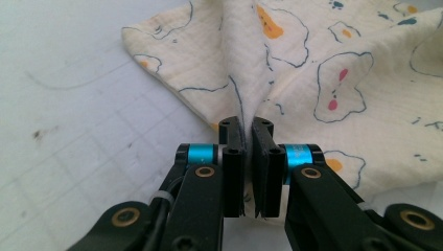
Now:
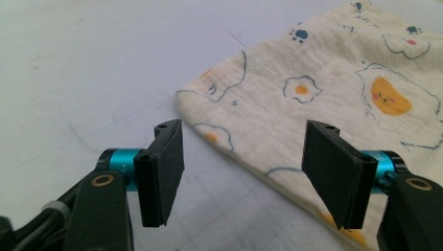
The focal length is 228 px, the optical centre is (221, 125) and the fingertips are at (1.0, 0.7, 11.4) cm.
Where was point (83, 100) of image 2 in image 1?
[36, 53]
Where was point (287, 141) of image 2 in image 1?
[210, 71]
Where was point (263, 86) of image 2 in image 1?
[204, 30]
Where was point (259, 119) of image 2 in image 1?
[193, 54]
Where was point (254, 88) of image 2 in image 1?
[196, 31]
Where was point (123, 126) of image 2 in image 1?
[76, 68]
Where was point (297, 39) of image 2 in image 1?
out of view
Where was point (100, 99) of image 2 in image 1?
[52, 51]
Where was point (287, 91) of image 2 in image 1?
[223, 32]
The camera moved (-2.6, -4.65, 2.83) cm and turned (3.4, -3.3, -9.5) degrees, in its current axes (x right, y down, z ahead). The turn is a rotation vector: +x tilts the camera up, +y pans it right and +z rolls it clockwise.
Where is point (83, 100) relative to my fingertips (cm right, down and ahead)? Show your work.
In image 1: (36, 53)
Lens distortion: small
Corrected for the turn = (36, 53) rotated by (-3.4, 3.3, 9.5) degrees = (72, 44)
Parallax in y = 44 - 100 = -56 px
Pixels from centre = 44 - 125 = -81 px
Depth = (focal length * move down - pixels from centre * move ahead) / parallax = (228 * (-4.65) - (-81) * 2.83) / (-56) = (-1060.2 - (-229.23)) / (-56) = -830.97 / (-56) = 14.8 cm
Right of the camera = (x - centre x) * depth / focal length = (83 - 221) * 14.8 / 228 = -9.0 cm
Down from the camera = (y - centre y) * depth / focal length = (100 - 125) * 14.8 / 228 = -1.6 cm
Offset = (right, down, depth) - fingertips = (-9.0, -1.6, 14.8) - (1.0, 0.7, 11.4) = (-10.0, -2.3, 3.4) cm
If I closed now, would that point be between the fingertips? no
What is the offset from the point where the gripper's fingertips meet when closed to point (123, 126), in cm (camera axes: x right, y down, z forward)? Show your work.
In image 1: (76, 68)
Lens distortion: small
Corrected for the turn = (76, 68) rotated by (-3.4, 3.3, 9.5) degrees = (105, 63)
Parallax in y = 63 - 126 = -63 px
Pixels from centre = 63 - 125 = -62 px
Depth = (focal length * move down - pixels from centre * move ahead) / parallax = (228 * (-4.65) - (-62) * 2.83) / (-63) = (-1060.2 - (-175.46)) / (-63) = -884.74 / (-63) = 14.0 cm
Right of the camera = (x - centre x) * depth / focal length = (123 - 221) * 14.0 / 228 = -6.0 cm
Down from the camera = (y - centre y) * depth / focal length = (126 - 125) * 14.0 / 228 = 0.1 cm
Offset = (right, down, depth) - fingertips = (-6.0, 0.1, 14.0) - (1.0, 0.7, 11.4) = (-7.0, -0.6, 2.6) cm
If I closed now, would that point be between the fingertips? no
